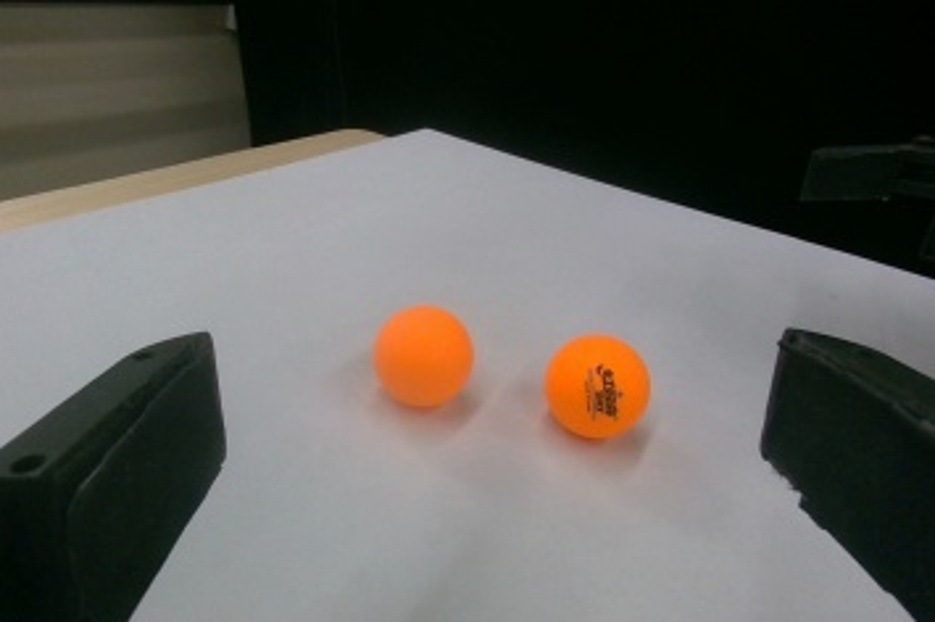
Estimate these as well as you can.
1. Let me know whether the orange ball near (425, 346) exceeds 7 cm in width.
[A] Yes
[B] No
B
2. Find the depth of the orange ball near (425, 346).
[A] 15.3 cm
[B] 21.5 cm
[C] 7.7 cm
[D] 10.9 cm
B
